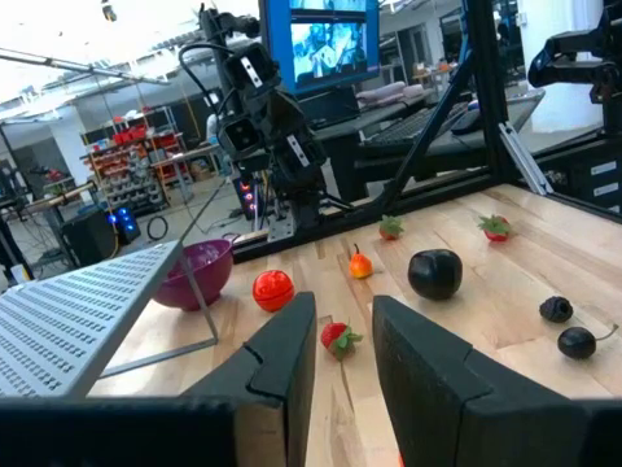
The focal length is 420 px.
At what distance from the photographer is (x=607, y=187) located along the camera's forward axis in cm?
86.1

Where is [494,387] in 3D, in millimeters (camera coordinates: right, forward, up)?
(27, 61, -22)

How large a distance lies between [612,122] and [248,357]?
950 mm

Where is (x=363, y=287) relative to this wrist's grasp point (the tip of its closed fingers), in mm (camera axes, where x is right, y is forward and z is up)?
(62, 459, -53)

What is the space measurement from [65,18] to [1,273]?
2503 millimetres

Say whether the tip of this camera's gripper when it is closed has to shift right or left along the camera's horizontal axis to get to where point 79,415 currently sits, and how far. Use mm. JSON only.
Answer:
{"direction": "left", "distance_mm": 28}

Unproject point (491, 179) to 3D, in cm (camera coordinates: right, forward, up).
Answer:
(34.3, 79.9, 10.2)

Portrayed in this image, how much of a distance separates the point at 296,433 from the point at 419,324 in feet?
0.106

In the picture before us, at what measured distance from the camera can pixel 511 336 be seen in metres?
0.392

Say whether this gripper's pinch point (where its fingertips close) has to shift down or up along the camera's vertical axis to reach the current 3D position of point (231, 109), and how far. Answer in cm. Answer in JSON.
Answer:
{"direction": "up", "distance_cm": 22.3}

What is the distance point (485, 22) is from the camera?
670mm

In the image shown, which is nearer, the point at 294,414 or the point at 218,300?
the point at 294,414

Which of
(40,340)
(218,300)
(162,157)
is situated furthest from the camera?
(162,157)

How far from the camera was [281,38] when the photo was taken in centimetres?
111.0

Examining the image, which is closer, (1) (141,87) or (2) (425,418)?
(2) (425,418)

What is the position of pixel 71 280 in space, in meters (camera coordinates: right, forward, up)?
(-0.267, 0.461, -0.053)

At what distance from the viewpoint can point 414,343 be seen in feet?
0.252

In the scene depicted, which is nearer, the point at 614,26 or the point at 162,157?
the point at 614,26

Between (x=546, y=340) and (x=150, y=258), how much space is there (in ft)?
1.307

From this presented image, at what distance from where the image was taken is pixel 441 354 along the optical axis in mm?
71

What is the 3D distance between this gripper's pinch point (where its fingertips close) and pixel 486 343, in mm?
335

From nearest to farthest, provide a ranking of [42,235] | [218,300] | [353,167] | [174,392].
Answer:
[174,392] → [218,300] → [353,167] → [42,235]

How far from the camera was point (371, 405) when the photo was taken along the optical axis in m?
0.355

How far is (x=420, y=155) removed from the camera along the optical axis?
80.0 centimetres

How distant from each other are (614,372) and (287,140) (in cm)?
54.5

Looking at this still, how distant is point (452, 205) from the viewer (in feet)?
2.494

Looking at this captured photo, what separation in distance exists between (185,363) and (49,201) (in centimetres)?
412.9
